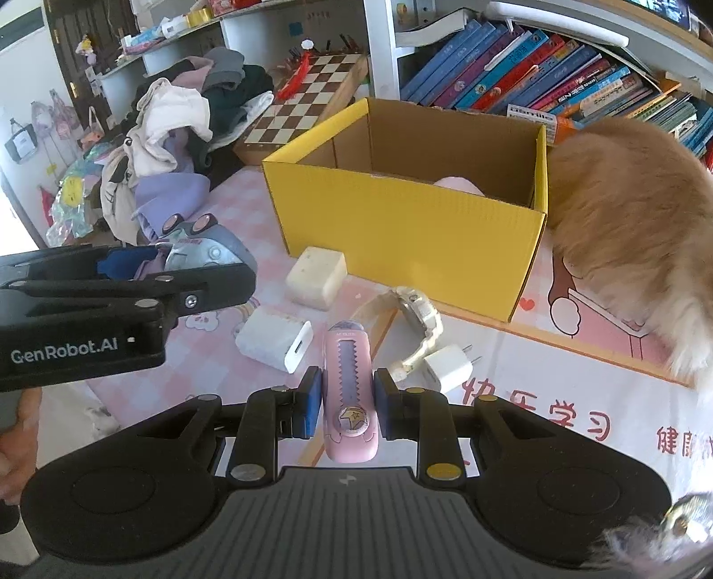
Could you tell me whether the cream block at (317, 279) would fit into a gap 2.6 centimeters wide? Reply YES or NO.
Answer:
NO.
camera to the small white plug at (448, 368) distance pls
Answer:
22.6 centimeters.
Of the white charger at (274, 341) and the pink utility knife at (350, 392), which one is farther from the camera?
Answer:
The white charger.
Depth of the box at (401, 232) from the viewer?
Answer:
25.7 centimeters.
